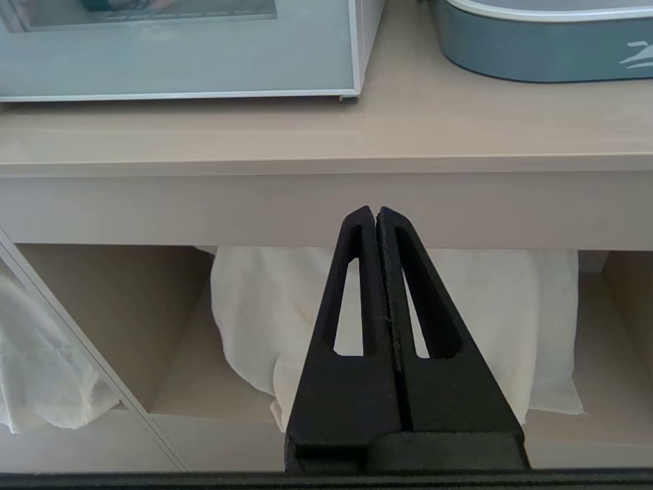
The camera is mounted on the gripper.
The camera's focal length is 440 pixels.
Comparing point (6, 355) with point (178, 43), the object at greater depth is point (6, 355).
Point (604, 34) has a depth from the camera of 36 cm.
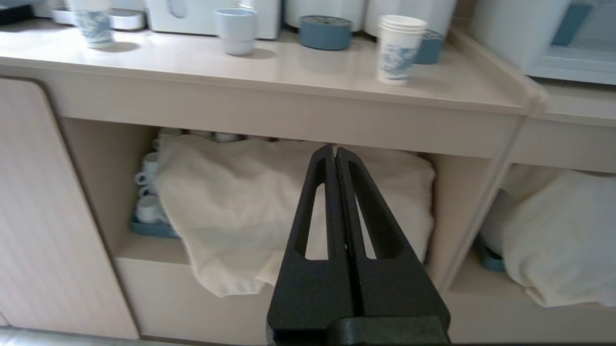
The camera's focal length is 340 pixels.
Comparing point (29, 250) with point (16, 82), the object at greater depth is point (29, 250).
Point (363, 123) has a depth from the camera of 58 cm.
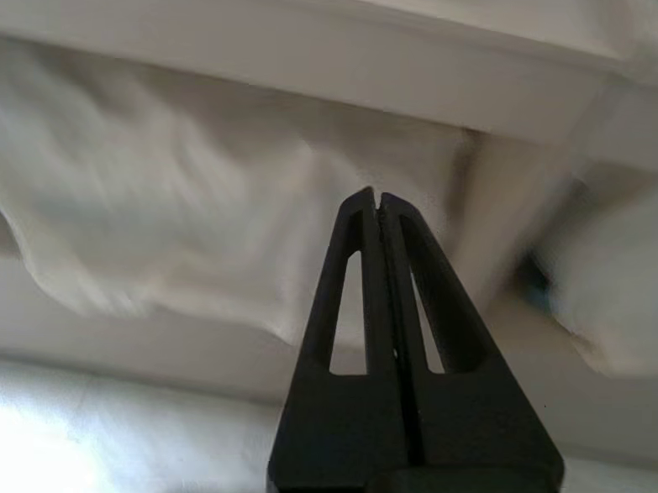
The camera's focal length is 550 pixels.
Comparing point (103, 152) with point (155, 418), the object at greater depth is point (155, 418).
Point (98, 206) has a depth from the camera of 78 cm.
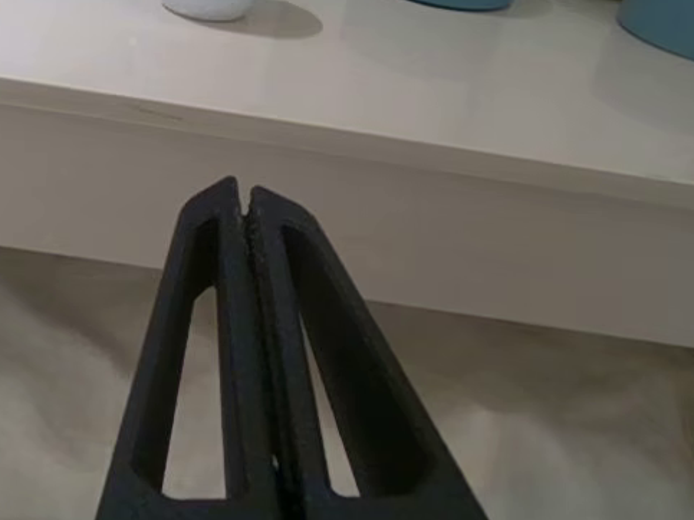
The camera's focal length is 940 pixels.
Comparing point (423, 121) with point (427, 25), the object at greater depth is point (427, 25).
Point (602, 328) has a depth from the camera of 57 cm.
